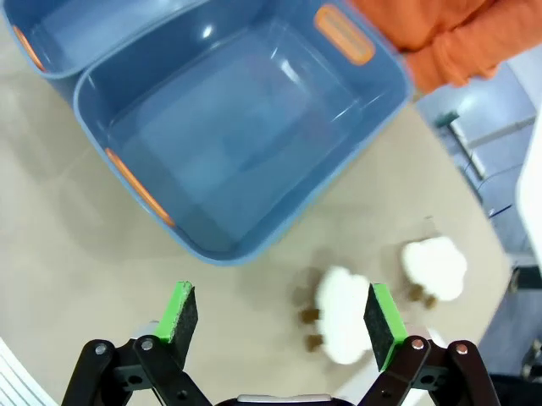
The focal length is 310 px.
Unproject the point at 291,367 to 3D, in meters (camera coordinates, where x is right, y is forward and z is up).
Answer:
(0.022, 0.306, -0.174)

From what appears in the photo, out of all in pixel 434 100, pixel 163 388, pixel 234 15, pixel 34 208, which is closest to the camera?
pixel 163 388

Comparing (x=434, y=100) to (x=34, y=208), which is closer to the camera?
(x=34, y=208)

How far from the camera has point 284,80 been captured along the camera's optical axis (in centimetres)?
34.3

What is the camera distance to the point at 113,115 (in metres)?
0.28

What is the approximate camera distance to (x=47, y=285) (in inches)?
9.78

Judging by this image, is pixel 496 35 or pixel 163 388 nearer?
pixel 163 388

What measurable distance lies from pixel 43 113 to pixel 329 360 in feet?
1.42

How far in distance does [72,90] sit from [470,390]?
1.052 ft

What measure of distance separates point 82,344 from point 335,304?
263mm

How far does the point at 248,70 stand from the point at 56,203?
26.0 cm

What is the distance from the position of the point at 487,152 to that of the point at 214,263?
2168 millimetres

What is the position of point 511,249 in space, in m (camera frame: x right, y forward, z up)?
(1.671, 1.673, -0.283)

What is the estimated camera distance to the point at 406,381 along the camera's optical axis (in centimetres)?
7.3

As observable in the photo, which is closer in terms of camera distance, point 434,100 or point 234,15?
point 234,15

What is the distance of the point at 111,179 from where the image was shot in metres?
0.28

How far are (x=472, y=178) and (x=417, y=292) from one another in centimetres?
171.0

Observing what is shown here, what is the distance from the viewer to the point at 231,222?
0.30 metres

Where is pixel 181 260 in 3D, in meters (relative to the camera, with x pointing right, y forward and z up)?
(-0.089, 0.292, -0.051)

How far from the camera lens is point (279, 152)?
1.075ft

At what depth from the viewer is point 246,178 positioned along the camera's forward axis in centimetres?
31.4

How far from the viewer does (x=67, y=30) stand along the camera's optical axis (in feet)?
0.91

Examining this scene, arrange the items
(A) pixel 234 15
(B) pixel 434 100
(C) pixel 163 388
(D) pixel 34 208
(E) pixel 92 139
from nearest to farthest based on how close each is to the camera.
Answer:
(C) pixel 163 388
(E) pixel 92 139
(D) pixel 34 208
(A) pixel 234 15
(B) pixel 434 100
